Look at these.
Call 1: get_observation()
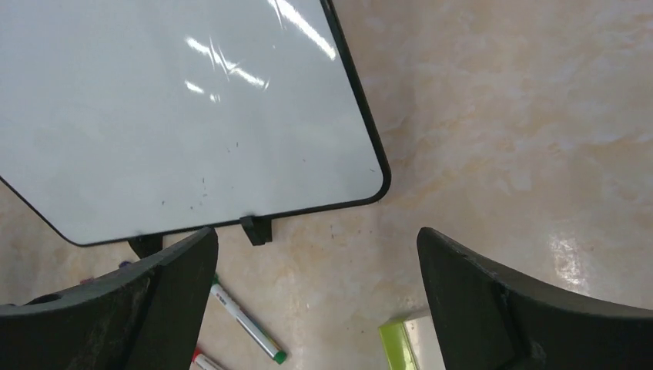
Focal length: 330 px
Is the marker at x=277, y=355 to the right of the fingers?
no
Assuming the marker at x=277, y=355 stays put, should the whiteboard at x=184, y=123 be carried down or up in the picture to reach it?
down
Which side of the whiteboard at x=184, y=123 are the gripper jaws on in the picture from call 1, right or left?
right
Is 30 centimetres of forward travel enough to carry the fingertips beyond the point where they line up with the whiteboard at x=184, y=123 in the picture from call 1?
yes
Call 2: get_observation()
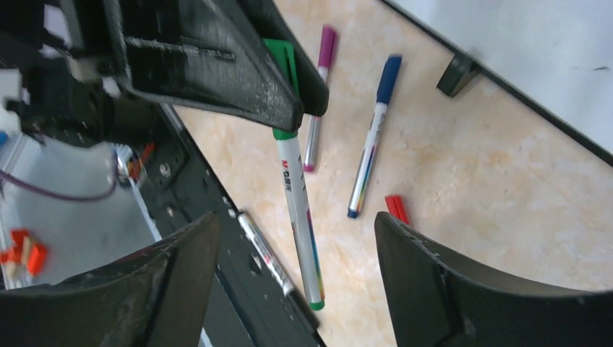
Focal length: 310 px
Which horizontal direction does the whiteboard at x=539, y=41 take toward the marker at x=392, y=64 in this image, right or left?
left
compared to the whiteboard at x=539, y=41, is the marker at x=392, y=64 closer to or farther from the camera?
farther
